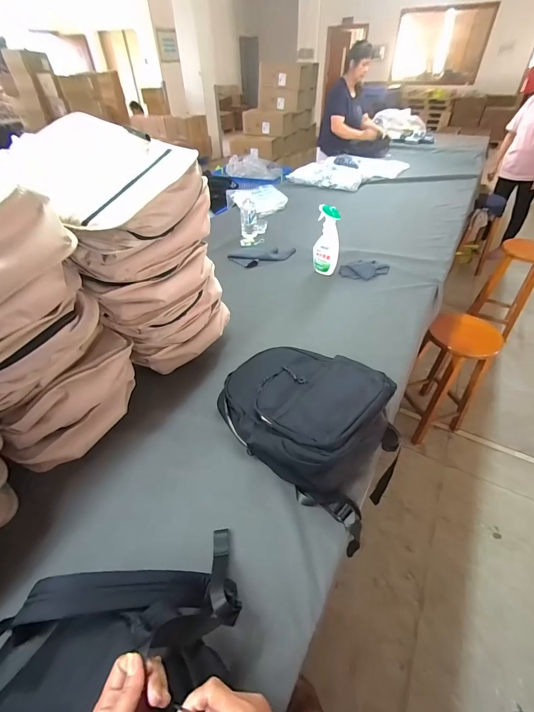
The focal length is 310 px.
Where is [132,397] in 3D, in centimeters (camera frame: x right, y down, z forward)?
(-35.9, 11.1, 82.9)

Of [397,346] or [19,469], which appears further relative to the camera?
[397,346]

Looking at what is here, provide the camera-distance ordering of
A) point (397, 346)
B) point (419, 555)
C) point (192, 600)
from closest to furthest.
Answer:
point (192, 600) < point (397, 346) < point (419, 555)

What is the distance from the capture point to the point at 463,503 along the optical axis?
139.2 centimetres

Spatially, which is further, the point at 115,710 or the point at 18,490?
the point at 18,490

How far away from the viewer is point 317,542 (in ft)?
1.809

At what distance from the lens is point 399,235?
229.9 centimetres

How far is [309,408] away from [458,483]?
124.7cm

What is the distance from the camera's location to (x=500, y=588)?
116.6 centimetres

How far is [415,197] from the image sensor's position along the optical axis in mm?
2136

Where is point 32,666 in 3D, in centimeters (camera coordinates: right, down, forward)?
(-32.4, 42.9, 42.6)

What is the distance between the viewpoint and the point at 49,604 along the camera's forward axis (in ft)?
1.375

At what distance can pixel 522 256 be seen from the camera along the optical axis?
6.620 feet

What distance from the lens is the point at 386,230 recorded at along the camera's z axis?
2.323 metres

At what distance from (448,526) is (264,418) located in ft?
3.937

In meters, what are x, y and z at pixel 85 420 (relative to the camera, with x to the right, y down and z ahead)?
(-0.408, 0.144, 0.697)

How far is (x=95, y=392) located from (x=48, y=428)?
0.361 feet

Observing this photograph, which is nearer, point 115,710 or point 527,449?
point 115,710

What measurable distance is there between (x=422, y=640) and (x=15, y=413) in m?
1.440

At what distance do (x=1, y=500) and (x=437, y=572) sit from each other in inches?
57.37

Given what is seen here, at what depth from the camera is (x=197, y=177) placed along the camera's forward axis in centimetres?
58.8

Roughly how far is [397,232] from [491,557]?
2036mm

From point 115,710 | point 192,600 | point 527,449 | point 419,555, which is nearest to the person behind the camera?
point 115,710
